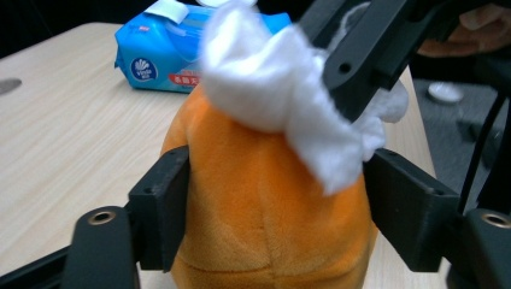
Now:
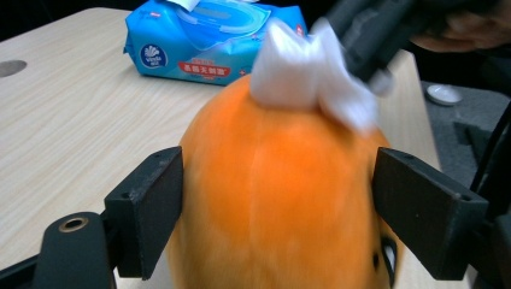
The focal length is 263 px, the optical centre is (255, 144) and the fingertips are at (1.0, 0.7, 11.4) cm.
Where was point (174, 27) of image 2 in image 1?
[162, 40]
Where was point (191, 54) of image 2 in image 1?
[180, 66]
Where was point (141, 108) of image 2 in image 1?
[133, 122]
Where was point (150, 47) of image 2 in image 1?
[140, 60]
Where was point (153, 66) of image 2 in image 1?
[144, 79]
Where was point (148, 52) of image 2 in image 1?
[139, 65]
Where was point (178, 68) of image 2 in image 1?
[169, 80]
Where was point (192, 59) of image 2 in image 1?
[181, 71]
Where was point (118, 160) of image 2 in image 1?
[108, 176]
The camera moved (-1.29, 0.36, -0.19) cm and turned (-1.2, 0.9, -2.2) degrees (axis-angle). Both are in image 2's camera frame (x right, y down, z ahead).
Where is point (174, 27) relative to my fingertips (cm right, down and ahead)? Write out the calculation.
In image 1: (162, 40)
Lens distortion: small
With the camera's turn undone = (162, 40) rotated by (1.2, -0.9, 2.2) degrees = (161, 29)
Parallax in x = 161 − 174 = -13 px
Pixels from centre = 161 − 255 = -94 px
Depth = (focal length × move right − pixels from centre × move ahead) / parallax = (263 × (-1.29) − (-94) × (-0.19)) / (-13) = (-339.27 − 17.86) / (-13) = -357.13 / (-13) = 27.5 cm
Right of the camera ≈ -8.6 cm
Down from the camera ≈ -12.4 cm
From the fingertips = (right, down, depth) − fingertips = (-8.6, -12.4, 27.5) − (1.0, 0.7, 11.4) = (-9.6, -13.1, 16.1) cm
Would closing now pinch that exact spot? no
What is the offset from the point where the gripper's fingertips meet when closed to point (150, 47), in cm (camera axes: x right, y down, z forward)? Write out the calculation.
In image 1: (140, 60)
Lens distortion: small
With the camera's turn undone = (140, 60) rotated by (1.2, -0.9, 2.2) degrees = (138, 49)
Parallax in x = 138 − 150 = -12 px
Pixels from centre = 138 − 255 = -117 px
Depth = (focal length × move right − pixels from centre × move ahead) / parallax = (263 × (-1.29) − (-117) × (-0.19)) / (-12) = (-339.27 − 22.23) / (-12) = -361.5 / (-12) = 30.1 cm
Right of the camera ≈ -12.2 cm
Down from the camera ≈ -11.2 cm
From the fingertips = (right, down, depth) − fingertips = (-12.2, -11.2, 30.1) − (1.0, 0.7, 11.4) = (-13.2, -11.9, 18.7) cm
Would closing now pinch that exact spot? no
